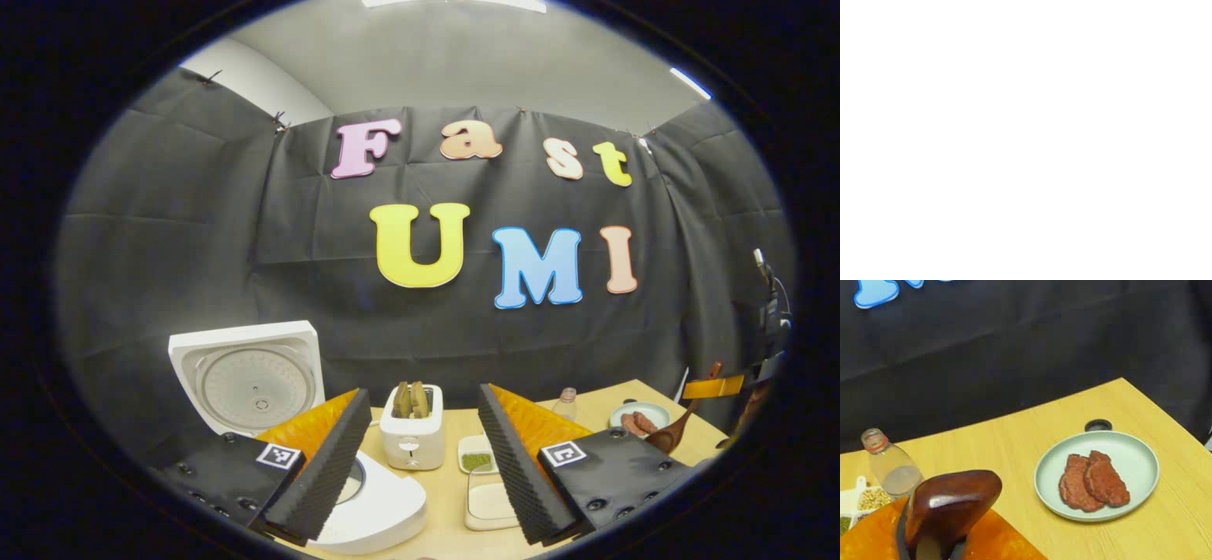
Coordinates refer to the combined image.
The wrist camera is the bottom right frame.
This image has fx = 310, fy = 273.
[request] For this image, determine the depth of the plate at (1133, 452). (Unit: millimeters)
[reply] The plate at (1133, 452) sits about 512 mm away.
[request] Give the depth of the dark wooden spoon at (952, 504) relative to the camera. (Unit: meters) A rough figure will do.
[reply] Depth: 0.09 m.
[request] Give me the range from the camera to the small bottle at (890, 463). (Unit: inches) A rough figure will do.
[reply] 15 in.
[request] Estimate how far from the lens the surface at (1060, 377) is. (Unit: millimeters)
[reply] Its depth is about 831 mm.
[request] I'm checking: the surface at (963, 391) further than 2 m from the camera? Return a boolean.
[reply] False
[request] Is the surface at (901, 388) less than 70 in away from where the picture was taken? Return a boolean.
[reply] True
